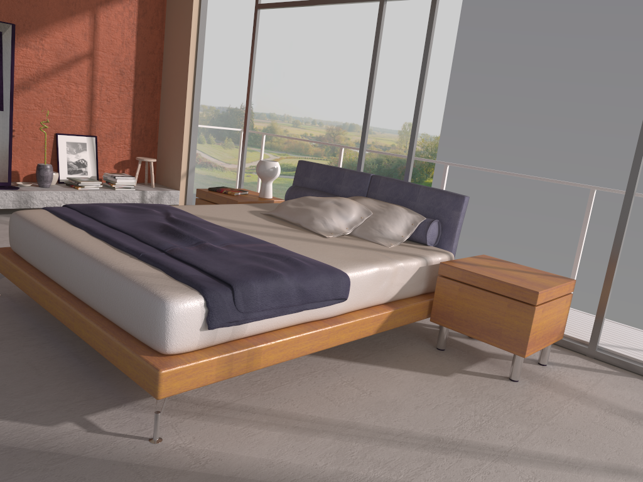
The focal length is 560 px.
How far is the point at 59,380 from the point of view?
258cm

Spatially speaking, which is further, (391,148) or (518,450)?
(391,148)

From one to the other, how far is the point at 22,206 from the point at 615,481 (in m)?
5.49

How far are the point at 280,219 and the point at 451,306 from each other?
144 centimetres

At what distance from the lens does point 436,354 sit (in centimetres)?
344

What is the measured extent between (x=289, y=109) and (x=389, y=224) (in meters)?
20.2

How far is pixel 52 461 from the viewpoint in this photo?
79.2 inches

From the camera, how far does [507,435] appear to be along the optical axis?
8.53 feet

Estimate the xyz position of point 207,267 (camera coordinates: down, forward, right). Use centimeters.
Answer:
(12, 256, -52)

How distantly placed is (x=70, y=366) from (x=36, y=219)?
0.97 m

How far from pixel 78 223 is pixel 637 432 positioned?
314 centimetres

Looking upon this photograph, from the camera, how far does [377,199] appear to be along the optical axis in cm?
417

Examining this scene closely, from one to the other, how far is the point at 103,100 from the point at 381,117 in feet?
60.2

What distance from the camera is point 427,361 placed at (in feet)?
10.9

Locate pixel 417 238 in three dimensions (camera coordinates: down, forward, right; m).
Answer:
(-0.02, 3.85, 0.67)

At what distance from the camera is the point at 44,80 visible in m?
5.98

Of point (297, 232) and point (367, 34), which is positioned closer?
point (297, 232)

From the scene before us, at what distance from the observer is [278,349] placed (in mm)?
2592

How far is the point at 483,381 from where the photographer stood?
3.14 metres

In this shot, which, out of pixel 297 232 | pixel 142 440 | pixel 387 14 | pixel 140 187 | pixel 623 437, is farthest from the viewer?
pixel 387 14

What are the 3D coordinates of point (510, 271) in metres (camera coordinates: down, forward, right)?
(0.19, 3.41, 1.16)

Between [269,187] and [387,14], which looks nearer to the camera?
[269,187]

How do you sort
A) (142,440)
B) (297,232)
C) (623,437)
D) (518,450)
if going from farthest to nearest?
(297,232) > (623,437) > (518,450) > (142,440)
